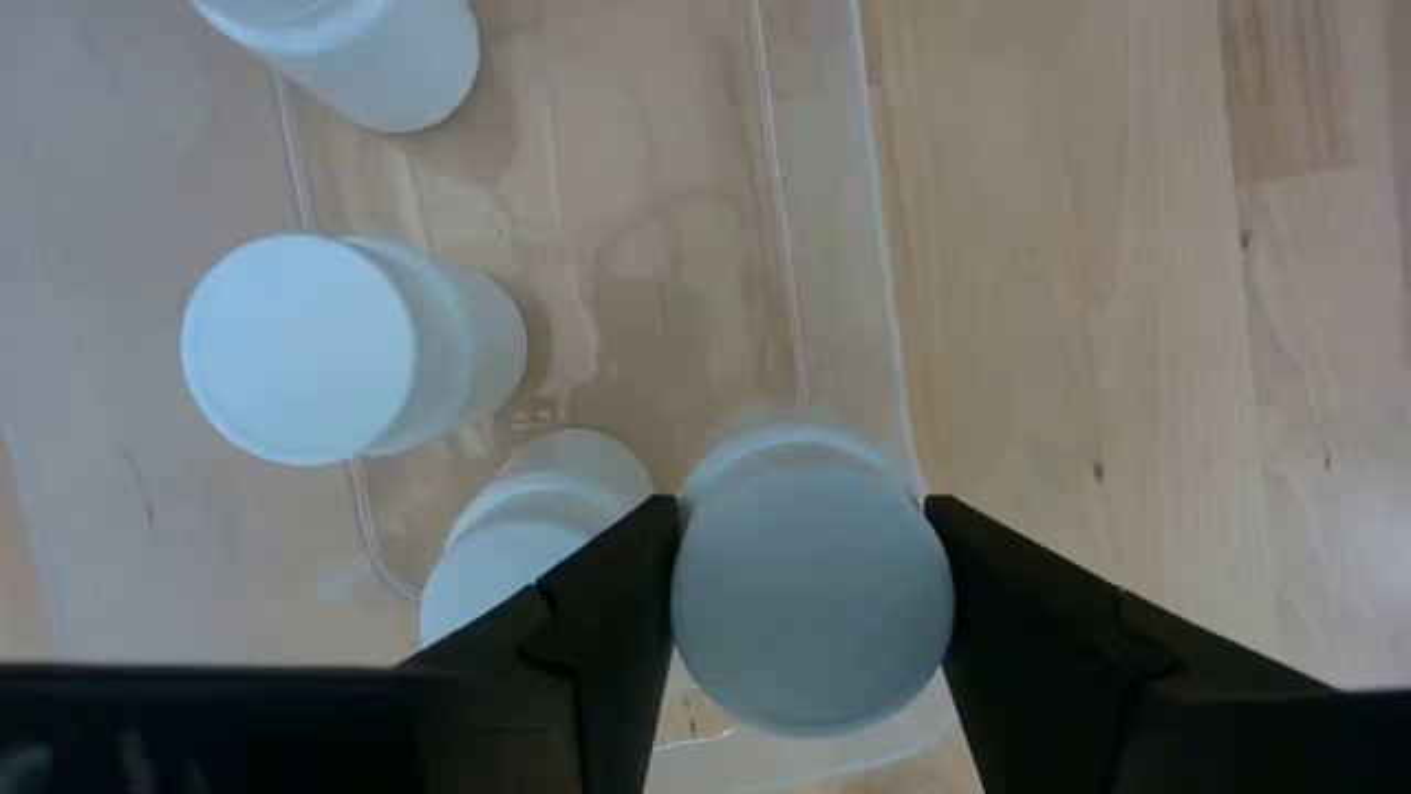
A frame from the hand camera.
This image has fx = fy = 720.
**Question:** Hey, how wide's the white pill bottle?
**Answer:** About 0.03 metres.

